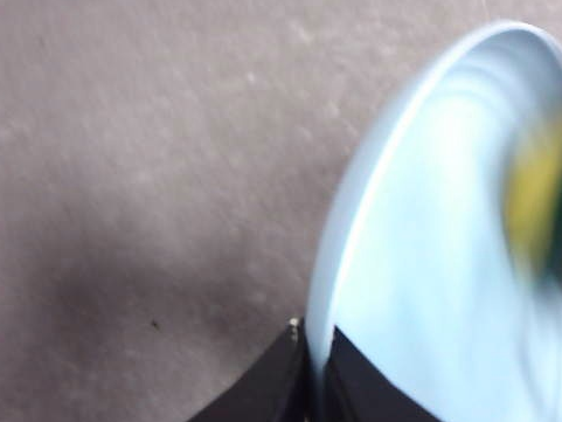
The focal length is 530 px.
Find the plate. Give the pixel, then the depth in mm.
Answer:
(456, 302), 160 mm

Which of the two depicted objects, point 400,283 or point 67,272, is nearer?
point 400,283

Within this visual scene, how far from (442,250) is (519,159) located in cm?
4.6

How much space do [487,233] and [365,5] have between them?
41.7 centimetres

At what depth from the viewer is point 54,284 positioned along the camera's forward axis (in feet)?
1.054

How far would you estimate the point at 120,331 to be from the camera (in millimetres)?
312

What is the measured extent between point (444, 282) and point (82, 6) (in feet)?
1.324

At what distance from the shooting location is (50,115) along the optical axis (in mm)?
387

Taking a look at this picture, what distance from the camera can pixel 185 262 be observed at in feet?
1.125

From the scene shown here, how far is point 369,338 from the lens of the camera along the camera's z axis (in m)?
0.143

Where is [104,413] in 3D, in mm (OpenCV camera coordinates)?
(-94, 109, 288)

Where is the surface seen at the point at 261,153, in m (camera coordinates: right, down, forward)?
(-0.015, -0.043, 0.406)

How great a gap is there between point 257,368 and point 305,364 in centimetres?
1.4

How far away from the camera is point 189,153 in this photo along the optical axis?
15.45 inches

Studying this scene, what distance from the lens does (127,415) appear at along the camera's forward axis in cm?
28.9

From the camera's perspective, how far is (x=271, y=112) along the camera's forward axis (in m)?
0.431

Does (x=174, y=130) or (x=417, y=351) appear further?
(x=174, y=130)

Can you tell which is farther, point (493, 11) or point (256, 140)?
point (493, 11)
